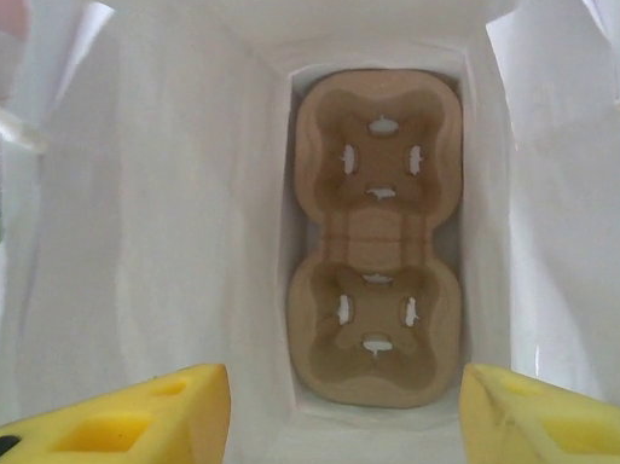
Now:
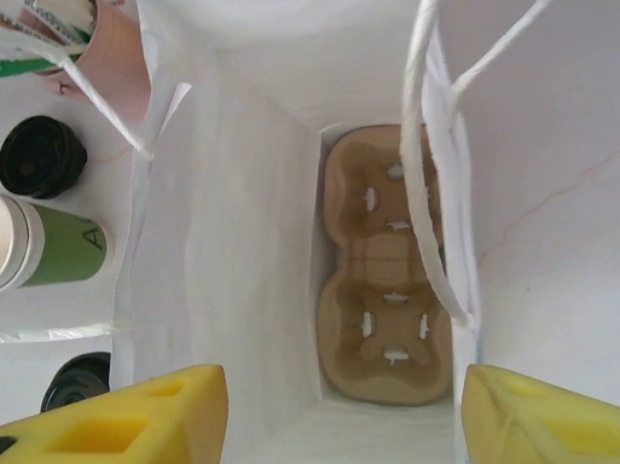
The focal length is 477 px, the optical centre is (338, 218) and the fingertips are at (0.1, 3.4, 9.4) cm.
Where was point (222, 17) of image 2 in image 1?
out of view
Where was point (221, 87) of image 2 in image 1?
[163, 13]
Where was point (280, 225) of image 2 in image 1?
[244, 201]
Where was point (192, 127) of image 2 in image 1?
[116, 74]
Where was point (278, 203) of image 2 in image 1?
[242, 175]
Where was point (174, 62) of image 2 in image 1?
out of view
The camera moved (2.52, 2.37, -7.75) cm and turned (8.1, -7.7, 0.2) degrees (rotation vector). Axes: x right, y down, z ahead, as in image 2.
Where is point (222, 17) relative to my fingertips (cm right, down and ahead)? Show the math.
In image 1: out of view, so can't triangulate
Estimated depth: about 20.9 cm
Right of the camera = (x - centre x) * depth / focal length = (222 - 338) * 20.9 / 477 = -5.1 cm
Down from the camera = (y - centre y) * depth / focal length = (17 - 218) * 20.9 / 477 = -8.8 cm
From the fingertips = (right, down, depth) - fingertips = (-5.1, -8.8, 20.9) - (0.1, 3.4, 9.4) = (-5.2, -12.2, 11.5) cm
If I closed now, would that point be between the fingertips? no
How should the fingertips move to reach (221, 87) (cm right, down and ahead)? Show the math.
In image 1: (163, 13)
Lens distortion: small
Without the rotation = (163, 13) rotated by (-8.1, 7.7, -0.2) degrees = (239, 95)
Disparity in x = 239 - 221 = 18 px
Pixels from centre = 239 - 338 = -99 px
Depth = (focal length * move right - pixels from centre * move ahead) / disparity = (477 * 2.52 - (-99) * (-7.75)) / 18 = (1202.04 - 767.25) / 18 = 434.79 / 18 = 24.2 cm
Right of the camera = (x - centre x) * depth / focal length = (221 - 338) * 24.2 / 477 = -5.9 cm
Down from the camera = (y - centre y) * depth / focal length = (87 - 218) * 24.2 / 477 = -6.6 cm
From the fingertips = (right, down, depth) - fingertips = (-5.9, -6.6, 24.2) - (0.1, 3.4, 9.4) = (-6.0, -10.0, 14.8) cm
If I closed now, would that point be between the fingertips? no
